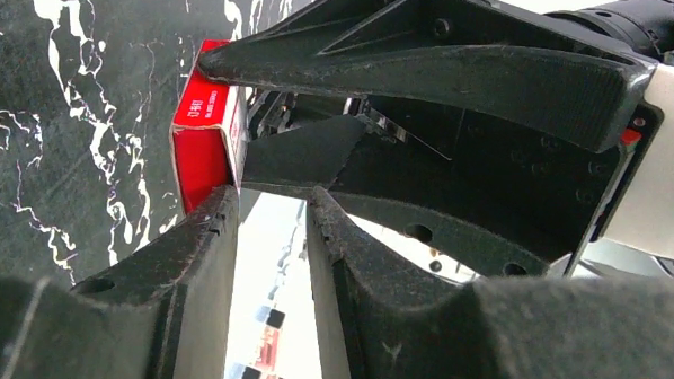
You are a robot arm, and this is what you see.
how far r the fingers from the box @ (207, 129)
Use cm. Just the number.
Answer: 2.9
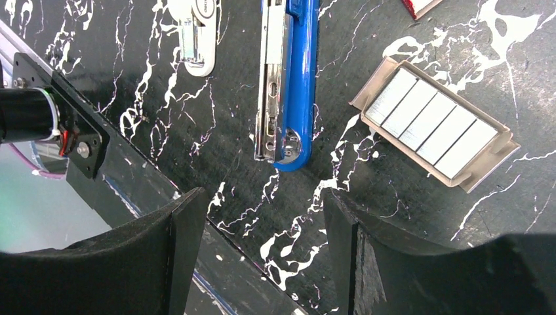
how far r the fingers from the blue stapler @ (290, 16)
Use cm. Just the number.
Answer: 11.9
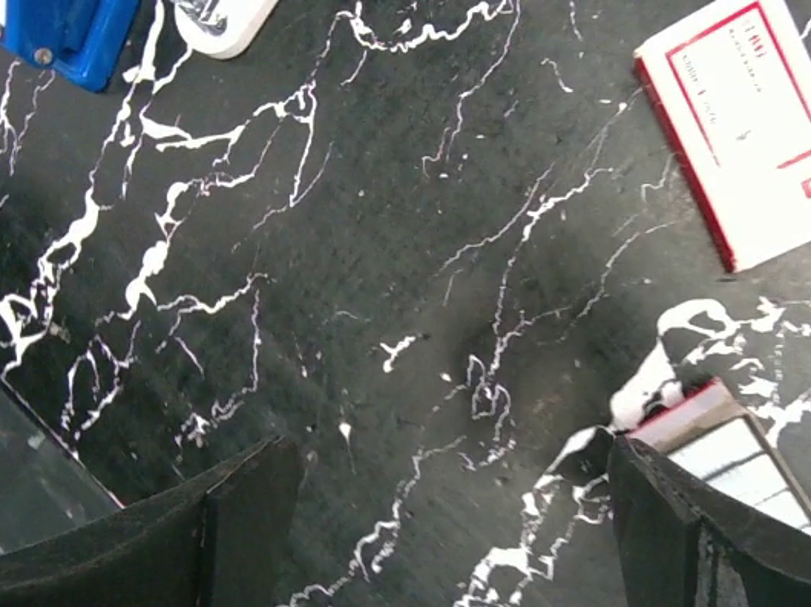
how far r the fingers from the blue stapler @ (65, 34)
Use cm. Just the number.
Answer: 20.2
